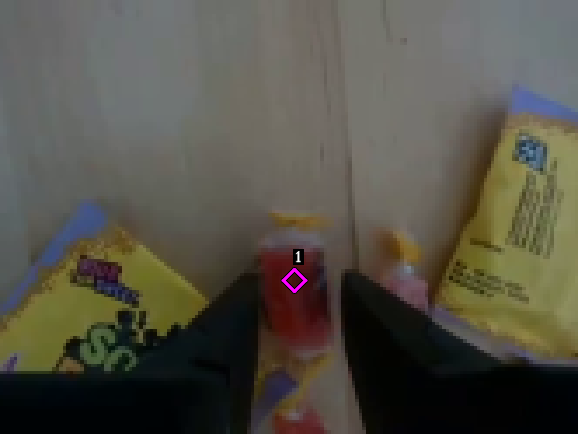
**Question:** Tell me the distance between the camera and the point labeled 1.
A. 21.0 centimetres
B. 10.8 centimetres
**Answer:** B

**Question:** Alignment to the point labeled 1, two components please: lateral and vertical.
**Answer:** 0.1 centimetres to the right and 0.2 centimetres up

